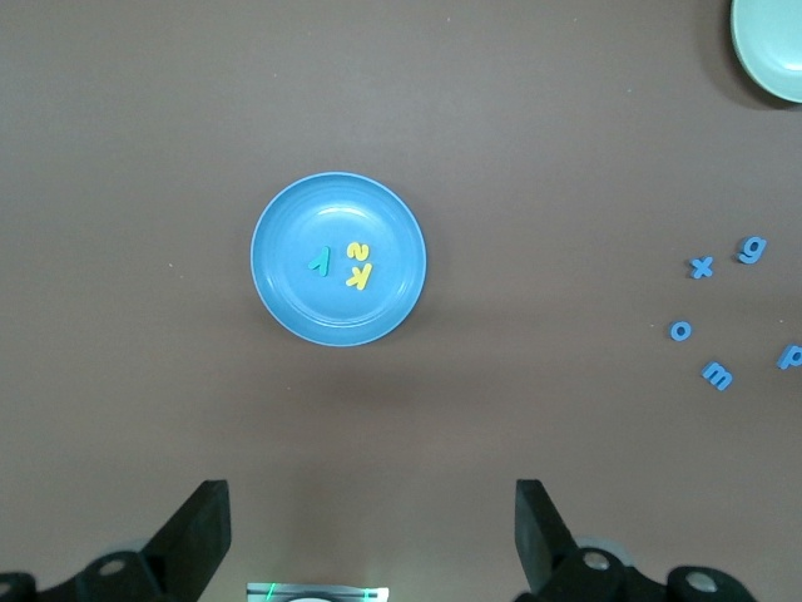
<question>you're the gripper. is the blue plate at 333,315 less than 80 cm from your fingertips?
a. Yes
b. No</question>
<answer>a</answer>
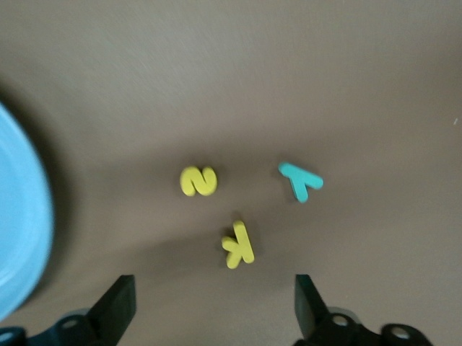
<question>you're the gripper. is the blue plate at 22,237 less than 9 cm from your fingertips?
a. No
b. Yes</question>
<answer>a</answer>
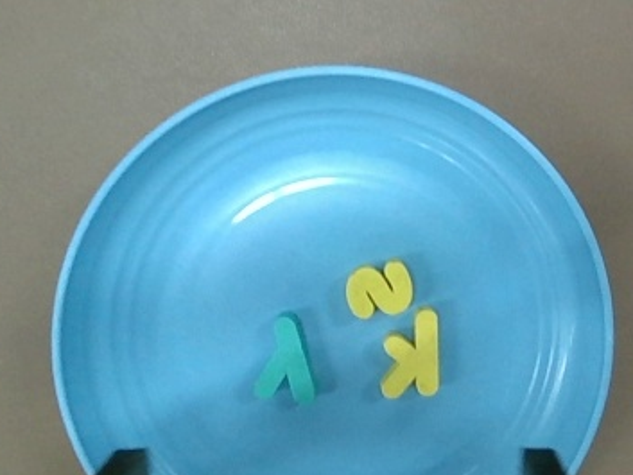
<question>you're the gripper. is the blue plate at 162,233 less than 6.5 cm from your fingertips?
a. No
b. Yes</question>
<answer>a</answer>
